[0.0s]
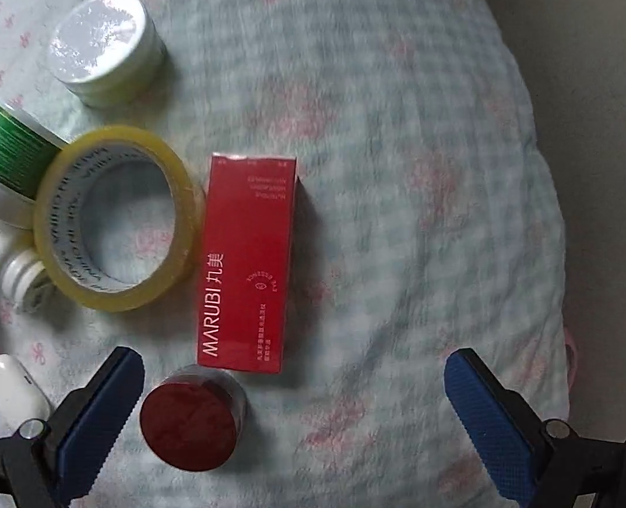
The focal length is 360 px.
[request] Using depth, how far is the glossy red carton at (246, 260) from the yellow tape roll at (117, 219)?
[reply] 10.0 centimetres
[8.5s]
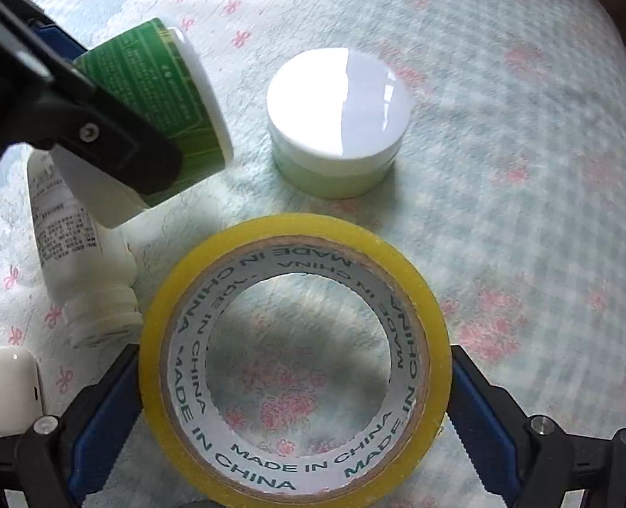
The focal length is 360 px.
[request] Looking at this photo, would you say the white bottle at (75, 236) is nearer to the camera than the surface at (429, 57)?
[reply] Yep
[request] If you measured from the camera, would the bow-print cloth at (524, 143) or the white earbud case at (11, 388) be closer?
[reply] The white earbud case
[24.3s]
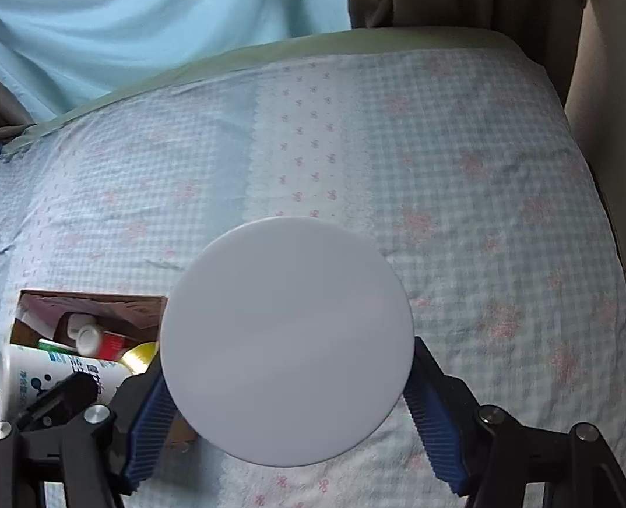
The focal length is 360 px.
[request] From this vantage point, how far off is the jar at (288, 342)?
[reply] 8.3 centimetres
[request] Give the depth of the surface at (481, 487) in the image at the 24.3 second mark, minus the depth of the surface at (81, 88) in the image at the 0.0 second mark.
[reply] -11.9 centimetres
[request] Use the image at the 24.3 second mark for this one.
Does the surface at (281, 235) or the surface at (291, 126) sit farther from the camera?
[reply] The surface at (291, 126)
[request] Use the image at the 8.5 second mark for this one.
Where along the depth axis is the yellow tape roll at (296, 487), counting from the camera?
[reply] 9.4 centimetres
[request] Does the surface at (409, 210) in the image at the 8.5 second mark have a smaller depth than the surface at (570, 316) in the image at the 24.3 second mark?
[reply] Yep
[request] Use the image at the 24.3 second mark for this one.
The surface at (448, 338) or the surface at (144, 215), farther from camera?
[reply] The surface at (144, 215)
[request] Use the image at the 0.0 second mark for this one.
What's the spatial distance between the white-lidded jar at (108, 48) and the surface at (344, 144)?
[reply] 16.3 centimetres
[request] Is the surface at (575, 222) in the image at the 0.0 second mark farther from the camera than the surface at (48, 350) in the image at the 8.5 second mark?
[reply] Yep
